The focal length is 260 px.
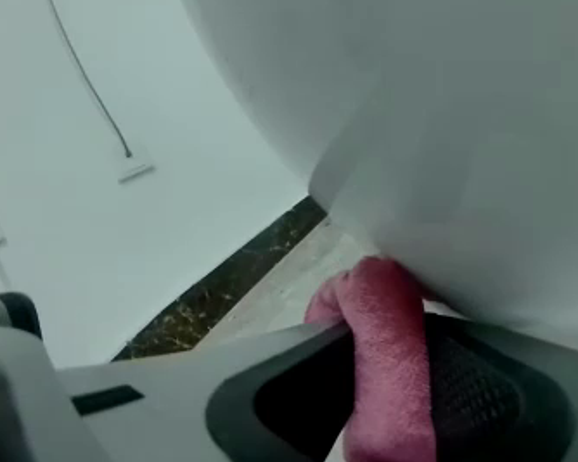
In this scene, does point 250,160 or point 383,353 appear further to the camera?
point 250,160

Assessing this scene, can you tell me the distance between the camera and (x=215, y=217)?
704mm

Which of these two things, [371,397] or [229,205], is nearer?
[371,397]

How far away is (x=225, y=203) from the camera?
0.730 meters

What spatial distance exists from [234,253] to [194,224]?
120 millimetres

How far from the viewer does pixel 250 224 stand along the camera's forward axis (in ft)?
2.506

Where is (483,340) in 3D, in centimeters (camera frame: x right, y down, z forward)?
(5.6, 3.6, 6.3)

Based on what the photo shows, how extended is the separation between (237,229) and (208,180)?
14.5 cm

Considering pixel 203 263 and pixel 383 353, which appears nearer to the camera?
pixel 383 353

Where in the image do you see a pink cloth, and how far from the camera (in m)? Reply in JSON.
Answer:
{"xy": [386, 353], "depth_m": 0.083}

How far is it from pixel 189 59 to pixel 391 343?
2.904 ft

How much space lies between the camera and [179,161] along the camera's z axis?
2.180 ft

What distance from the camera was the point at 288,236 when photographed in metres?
0.827

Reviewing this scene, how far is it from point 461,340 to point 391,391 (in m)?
0.032

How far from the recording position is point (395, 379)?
0.266 ft

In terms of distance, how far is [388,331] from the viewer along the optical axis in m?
0.085

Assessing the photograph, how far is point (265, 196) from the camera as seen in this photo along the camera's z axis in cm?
81.6

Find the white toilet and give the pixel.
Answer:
(568, 49)

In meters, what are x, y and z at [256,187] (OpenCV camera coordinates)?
(-0.096, -0.125, 0.803)
